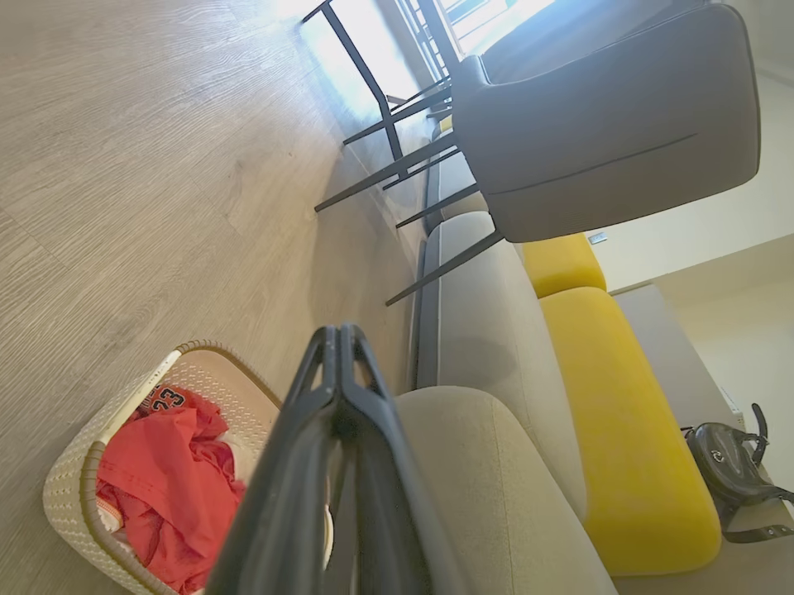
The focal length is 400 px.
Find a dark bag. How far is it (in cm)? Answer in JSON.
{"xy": [728, 464], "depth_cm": 147.3}
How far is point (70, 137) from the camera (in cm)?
58.6
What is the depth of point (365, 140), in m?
1.67
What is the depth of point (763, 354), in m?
2.06
